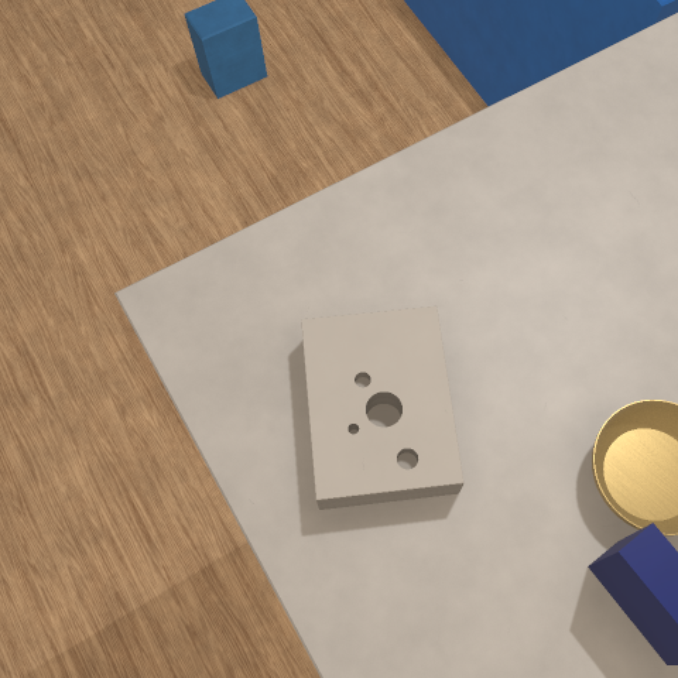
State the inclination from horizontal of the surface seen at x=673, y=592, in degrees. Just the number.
0
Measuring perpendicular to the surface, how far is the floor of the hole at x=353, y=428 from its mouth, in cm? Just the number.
2
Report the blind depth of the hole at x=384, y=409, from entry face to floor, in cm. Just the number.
3
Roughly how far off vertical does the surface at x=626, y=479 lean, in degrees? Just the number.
90
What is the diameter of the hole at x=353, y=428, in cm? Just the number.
1
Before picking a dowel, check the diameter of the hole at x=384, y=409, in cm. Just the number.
3
